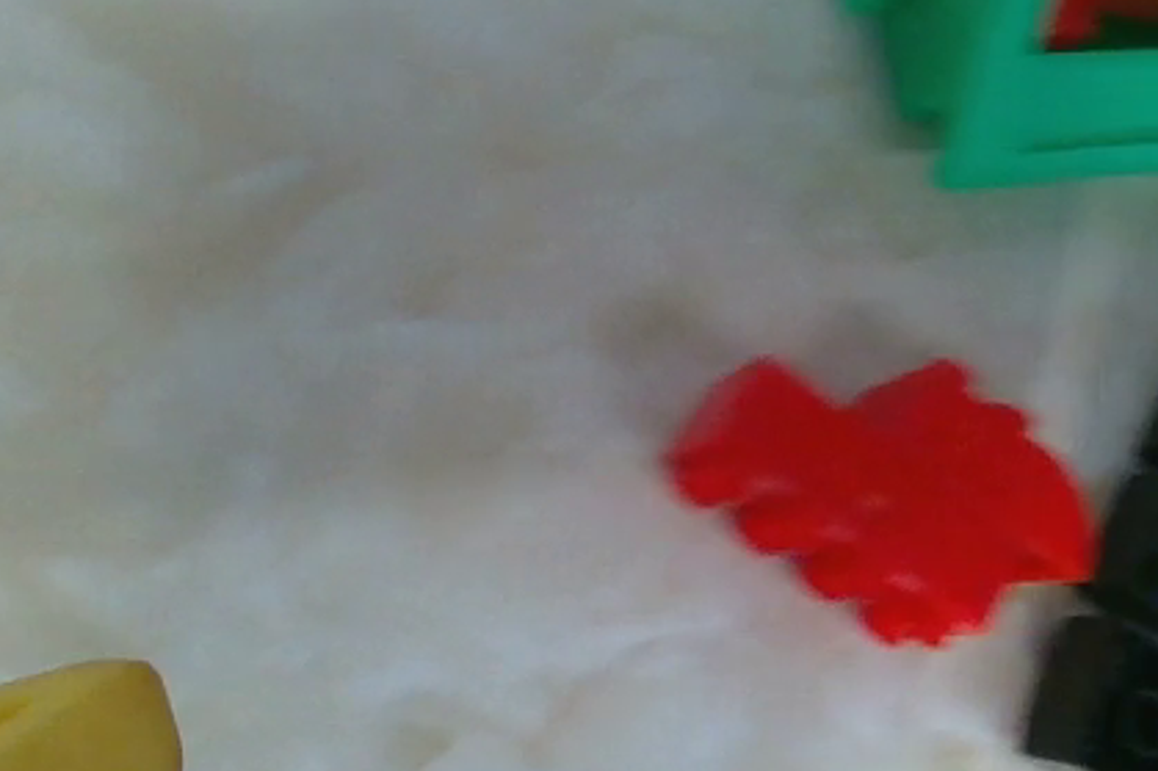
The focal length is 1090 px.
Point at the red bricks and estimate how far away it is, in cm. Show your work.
Position in the image: (885, 496)
Opposite edges: (815, 592), (971, 384)
Apparent size = √((971 − 815)² + (592 − 384)²) = 260 px
Real size ≈ 5.0 cm
Depth = focal length × real size ÷ apparent size = 1090 × 5.0 ÷ 260 = 21.0 cm
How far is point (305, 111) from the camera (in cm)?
21.2
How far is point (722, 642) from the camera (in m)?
0.21
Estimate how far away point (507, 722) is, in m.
0.20
